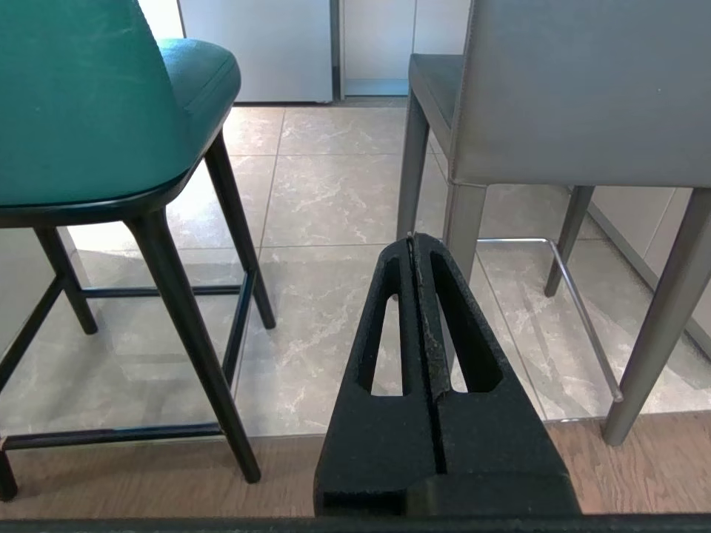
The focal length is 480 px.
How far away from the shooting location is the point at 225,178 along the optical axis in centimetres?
84.7

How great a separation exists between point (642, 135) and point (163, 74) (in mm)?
519

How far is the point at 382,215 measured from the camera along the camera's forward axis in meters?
1.557

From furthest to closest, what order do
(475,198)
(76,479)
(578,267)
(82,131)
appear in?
1. (578,267)
2. (76,479)
3. (475,198)
4. (82,131)

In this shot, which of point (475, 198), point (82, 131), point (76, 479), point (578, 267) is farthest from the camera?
point (578, 267)

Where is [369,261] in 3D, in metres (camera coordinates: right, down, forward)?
(0.040, -0.014, 1.365)

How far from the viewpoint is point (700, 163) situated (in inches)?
21.60

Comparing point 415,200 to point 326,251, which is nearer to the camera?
point 415,200

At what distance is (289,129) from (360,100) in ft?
1.611

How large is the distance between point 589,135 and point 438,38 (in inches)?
78.11

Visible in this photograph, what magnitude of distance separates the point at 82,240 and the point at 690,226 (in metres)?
1.488

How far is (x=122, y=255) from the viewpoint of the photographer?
1.368m

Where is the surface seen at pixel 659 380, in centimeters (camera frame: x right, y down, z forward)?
(67.0, 25.2, 101.8)

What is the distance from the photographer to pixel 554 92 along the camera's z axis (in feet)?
1.648

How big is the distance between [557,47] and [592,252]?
1.061 m

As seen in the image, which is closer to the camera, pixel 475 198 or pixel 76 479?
pixel 475 198

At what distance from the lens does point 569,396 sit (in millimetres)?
989

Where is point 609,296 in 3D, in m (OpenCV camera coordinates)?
(0.676, 0.080, 1.242)

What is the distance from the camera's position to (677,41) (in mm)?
468

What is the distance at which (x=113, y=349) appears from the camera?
3.590ft

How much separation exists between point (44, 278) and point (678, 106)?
1379 millimetres

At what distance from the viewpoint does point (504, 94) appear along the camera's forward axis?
506mm

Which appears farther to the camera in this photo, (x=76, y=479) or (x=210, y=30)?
(x=210, y=30)
